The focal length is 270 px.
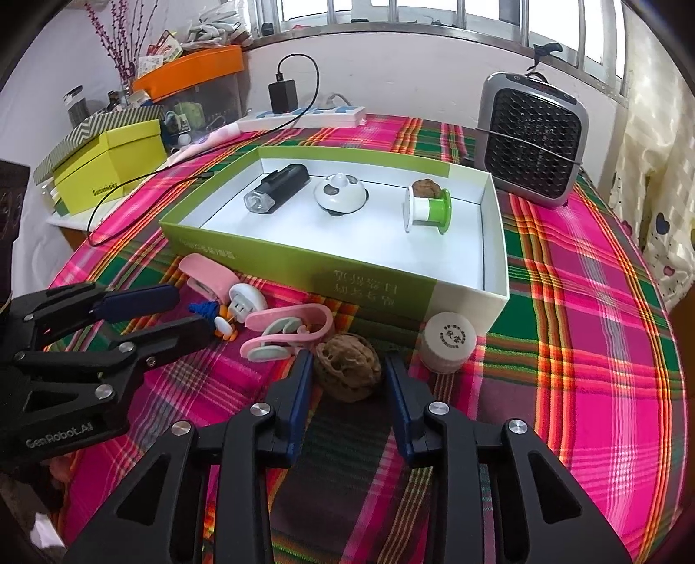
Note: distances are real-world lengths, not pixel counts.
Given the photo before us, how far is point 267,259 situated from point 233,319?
0.131 feet

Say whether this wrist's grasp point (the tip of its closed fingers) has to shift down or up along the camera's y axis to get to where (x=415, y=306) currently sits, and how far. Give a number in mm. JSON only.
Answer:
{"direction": "up", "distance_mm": 28}

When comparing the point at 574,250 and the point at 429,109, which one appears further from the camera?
the point at 429,109

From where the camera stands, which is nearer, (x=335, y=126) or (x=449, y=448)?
(x=449, y=448)

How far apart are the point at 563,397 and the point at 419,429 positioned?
106mm

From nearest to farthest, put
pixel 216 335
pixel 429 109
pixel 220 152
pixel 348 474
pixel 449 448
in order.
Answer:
pixel 449 448, pixel 348 474, pixel 216 335, pixel 220 152, pixel 429 109

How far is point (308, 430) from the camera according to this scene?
0.360 feet

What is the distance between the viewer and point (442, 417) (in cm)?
7.1

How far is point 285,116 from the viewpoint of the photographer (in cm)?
39.3

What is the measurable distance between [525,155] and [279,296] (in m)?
0.254

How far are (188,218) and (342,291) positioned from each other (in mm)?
154

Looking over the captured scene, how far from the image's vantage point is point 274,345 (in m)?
0.124

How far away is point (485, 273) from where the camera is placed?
0.156 metres

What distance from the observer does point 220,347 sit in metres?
0.139

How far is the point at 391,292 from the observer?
5.21 inches

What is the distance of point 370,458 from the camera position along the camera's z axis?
0.327 feet

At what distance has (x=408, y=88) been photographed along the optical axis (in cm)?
43.2

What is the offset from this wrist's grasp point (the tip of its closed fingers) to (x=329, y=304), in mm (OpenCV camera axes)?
(-10, -29, 24)

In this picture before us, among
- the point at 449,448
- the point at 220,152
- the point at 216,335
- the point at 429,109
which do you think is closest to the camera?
the point at 449,448

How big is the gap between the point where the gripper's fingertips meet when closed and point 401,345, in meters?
0.029

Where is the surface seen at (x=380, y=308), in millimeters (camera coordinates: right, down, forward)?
(19, 10, 146)

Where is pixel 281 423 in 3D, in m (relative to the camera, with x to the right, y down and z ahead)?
(-0.020, 0.040, 0.073)

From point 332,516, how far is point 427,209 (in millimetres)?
188

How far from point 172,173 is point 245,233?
0.887 feet

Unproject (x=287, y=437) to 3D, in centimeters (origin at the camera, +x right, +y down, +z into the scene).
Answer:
(-1.7, 4.4, 7.0)

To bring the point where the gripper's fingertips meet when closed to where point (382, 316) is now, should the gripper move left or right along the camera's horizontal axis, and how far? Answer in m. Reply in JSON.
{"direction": "right", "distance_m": 0.019}
